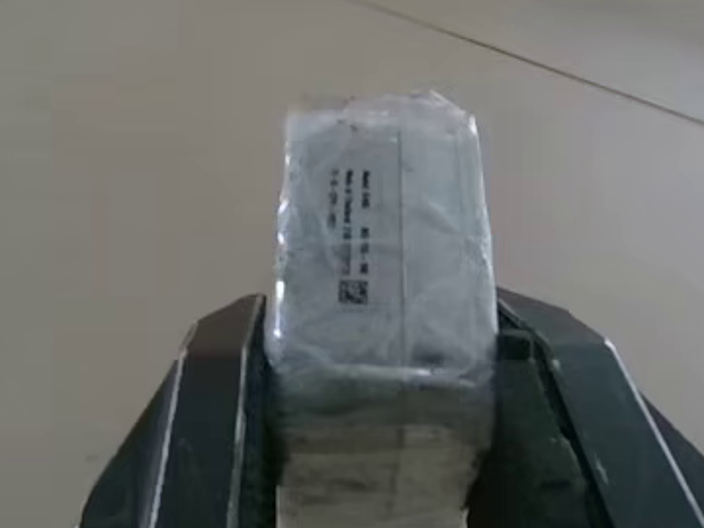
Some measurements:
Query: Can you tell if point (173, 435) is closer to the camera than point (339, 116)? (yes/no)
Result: Yes
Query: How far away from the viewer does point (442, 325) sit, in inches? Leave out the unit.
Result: 2.9
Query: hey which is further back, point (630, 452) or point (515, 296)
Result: point (515, 296)
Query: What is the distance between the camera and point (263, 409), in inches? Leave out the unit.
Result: 2.8
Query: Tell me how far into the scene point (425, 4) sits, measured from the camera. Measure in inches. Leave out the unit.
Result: 9.5
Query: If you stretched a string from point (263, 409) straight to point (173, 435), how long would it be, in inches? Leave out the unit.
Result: 0.4
